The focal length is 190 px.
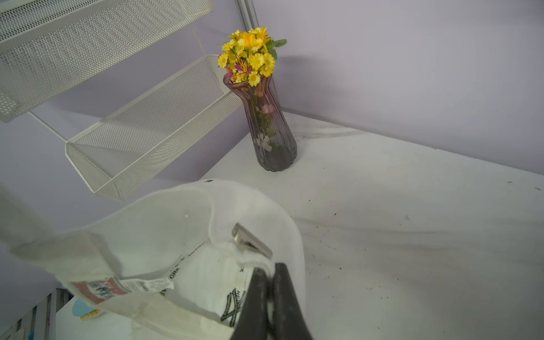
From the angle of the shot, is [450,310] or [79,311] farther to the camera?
[79,311]

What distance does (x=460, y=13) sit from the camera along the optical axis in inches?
10.26

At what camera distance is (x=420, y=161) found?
0.363 meters

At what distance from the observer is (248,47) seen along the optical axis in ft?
0.979

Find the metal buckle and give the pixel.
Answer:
[252, 239]

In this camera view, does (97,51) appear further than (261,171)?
No

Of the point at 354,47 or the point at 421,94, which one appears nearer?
the point at 421,94

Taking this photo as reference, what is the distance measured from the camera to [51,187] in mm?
358

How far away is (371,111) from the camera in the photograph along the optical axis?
0.448 metres

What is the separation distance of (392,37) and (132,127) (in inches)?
20.44

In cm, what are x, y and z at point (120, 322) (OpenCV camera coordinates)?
(-26.4, 26.0, 33.9)

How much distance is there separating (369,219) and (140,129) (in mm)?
476

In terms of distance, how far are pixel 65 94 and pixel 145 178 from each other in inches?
7.45

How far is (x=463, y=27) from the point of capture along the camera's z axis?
26.7 centimetres

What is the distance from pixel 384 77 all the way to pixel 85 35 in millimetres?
538

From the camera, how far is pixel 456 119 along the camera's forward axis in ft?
1.120

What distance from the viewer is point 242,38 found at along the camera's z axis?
0.312 meters

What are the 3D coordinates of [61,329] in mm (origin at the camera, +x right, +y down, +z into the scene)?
(-401, 294, 367)
